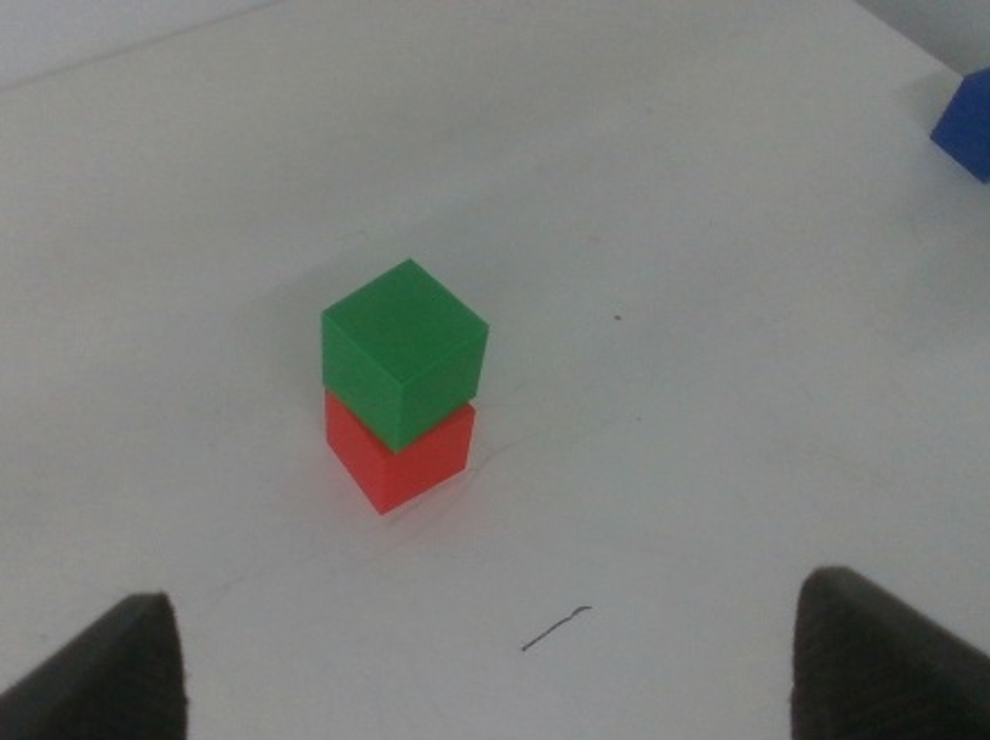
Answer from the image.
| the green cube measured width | 0.069 meters |
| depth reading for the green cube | 0.414 meters |
